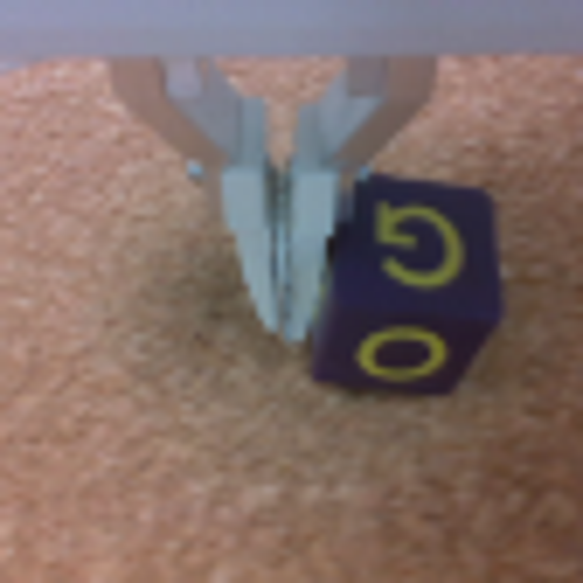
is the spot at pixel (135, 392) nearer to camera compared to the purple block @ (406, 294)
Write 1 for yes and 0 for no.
0
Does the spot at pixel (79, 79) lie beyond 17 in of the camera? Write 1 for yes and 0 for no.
0
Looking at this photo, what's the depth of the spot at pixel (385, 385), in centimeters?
17.6 cm or so.
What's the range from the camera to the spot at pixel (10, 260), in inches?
About 9.1 in from the camera.
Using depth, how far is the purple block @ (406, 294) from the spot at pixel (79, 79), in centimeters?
Roughly 17.6 cm in a straight line.
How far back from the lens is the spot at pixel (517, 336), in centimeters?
Around 17.4 cm.
